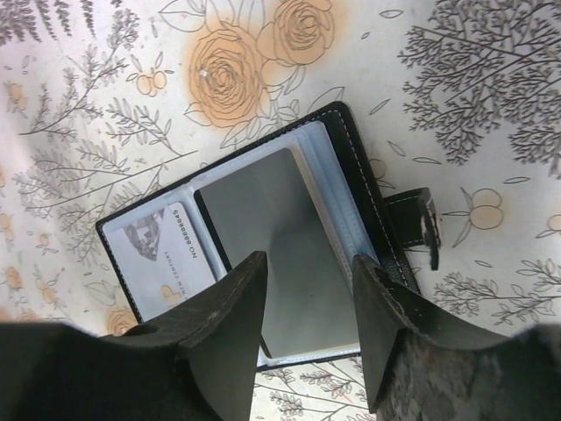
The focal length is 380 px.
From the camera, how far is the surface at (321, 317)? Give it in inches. 6.5in.
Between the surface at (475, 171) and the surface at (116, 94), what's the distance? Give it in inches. 6.9in.
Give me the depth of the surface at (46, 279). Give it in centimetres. 27.2cm.
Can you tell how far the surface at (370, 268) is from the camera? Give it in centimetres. 11.8cm.
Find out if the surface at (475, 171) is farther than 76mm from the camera Yes.
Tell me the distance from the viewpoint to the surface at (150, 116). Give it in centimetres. 19.4cm.
